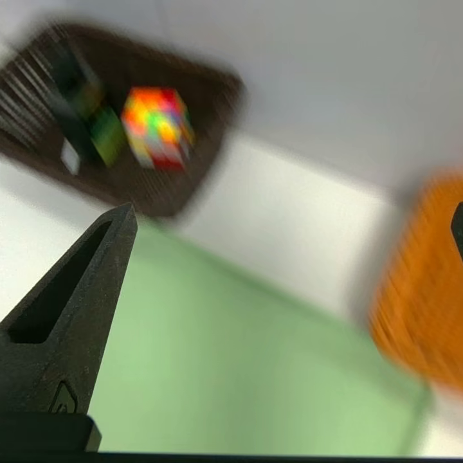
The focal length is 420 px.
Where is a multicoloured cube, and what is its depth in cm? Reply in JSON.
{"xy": [154, 113], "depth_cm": 49.5}
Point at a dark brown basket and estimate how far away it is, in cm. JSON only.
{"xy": [6, 121], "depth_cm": 50.6}
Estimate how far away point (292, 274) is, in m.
0.456
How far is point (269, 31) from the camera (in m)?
0.391
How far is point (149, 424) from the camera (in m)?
0.391
